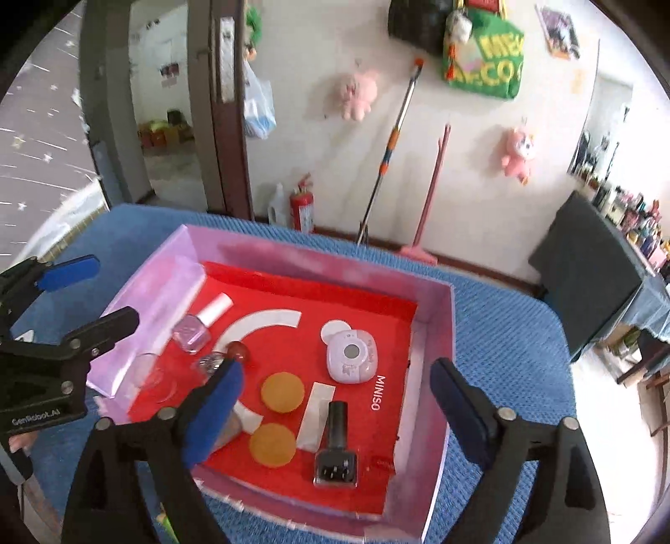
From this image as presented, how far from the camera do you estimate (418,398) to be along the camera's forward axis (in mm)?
220

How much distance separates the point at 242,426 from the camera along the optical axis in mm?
196

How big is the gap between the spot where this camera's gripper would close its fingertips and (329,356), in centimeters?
10.3

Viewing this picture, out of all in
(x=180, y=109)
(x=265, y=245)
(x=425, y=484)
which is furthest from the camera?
(x=180, y=109)

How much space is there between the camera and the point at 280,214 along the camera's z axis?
4.521 ft

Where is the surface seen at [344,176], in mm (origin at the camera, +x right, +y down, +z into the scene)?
(42, -575, 1208)

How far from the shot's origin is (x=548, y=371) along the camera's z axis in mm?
241

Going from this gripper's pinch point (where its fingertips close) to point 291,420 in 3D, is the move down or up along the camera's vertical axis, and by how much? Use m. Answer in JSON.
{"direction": "down", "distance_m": 0.079}

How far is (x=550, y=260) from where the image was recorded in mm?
1014

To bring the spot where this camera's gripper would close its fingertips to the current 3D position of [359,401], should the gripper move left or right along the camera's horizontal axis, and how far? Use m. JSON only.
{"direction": "right", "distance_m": 0.020}

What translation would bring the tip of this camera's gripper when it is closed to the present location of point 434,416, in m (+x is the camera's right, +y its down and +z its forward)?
(0.074, 0.059, 0.040)

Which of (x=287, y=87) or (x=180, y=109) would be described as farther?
(x=180, y=109)

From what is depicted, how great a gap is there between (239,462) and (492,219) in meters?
1.396

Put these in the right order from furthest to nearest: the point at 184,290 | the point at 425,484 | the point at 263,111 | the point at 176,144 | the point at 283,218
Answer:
the point at 176,144 > the point at 283,218 > the point at 263,111 > the point at 184,290 > the point at 425,484

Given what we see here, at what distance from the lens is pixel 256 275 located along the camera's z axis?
0.280m

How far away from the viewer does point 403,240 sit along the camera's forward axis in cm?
140.0

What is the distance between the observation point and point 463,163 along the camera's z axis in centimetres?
96.8

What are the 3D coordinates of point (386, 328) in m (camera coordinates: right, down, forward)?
(0.054, 0.040, 0.267)

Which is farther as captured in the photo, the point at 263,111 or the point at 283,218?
the point at 283,218

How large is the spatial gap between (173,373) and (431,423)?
249 millimetres

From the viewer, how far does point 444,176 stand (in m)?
1.043

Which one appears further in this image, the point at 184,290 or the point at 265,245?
the point at 184,290

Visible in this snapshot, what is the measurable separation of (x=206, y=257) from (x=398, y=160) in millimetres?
1045

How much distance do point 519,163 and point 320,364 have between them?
116.1 cm

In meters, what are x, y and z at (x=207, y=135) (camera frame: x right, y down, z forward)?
(-0.716, -0.871, 1.117)

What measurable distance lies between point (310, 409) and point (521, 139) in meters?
1.213

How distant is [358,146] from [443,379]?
1.204m
